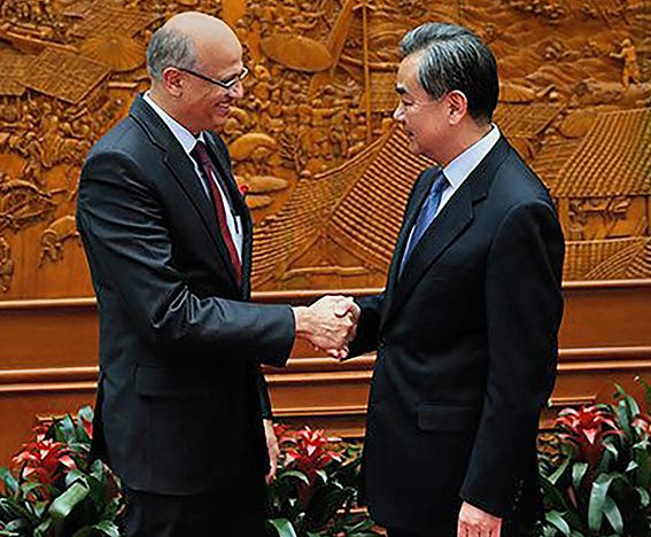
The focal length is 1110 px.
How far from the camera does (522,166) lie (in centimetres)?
225

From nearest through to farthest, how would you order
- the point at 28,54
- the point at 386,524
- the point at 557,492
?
1. the point at 386,524
2. the point at 557,492
3. the point at 28,54

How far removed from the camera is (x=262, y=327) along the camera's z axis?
7.70 feet

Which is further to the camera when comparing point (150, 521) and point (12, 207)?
point (12, 207)

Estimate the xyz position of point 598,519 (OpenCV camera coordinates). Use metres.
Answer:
(0.77, 0.70, 3.12)

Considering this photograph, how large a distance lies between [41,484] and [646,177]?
8.08 ft

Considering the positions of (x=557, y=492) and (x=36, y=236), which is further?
(x=36, y=236)

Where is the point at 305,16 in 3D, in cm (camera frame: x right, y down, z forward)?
(-7, -92, 404)

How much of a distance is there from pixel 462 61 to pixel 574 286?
2.13 metres

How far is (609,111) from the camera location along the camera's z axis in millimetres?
4179

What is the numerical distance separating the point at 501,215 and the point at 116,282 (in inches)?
31.8

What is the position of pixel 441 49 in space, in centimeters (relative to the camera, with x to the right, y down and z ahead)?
(23, -44, 223)

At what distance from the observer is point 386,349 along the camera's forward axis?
2.36 m

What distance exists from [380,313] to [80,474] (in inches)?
42.6

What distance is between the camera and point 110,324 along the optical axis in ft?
7.89

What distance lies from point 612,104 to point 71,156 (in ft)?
6.60

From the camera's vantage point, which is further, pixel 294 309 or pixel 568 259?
pixel 568 259

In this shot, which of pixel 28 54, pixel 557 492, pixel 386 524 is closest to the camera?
pixel 386 524

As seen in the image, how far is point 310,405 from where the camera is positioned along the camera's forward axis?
4118mm

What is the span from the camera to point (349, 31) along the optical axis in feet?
13.4

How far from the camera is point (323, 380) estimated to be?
410 cm

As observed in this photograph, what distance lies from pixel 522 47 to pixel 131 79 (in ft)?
4.76

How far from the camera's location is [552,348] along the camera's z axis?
7.07 feet
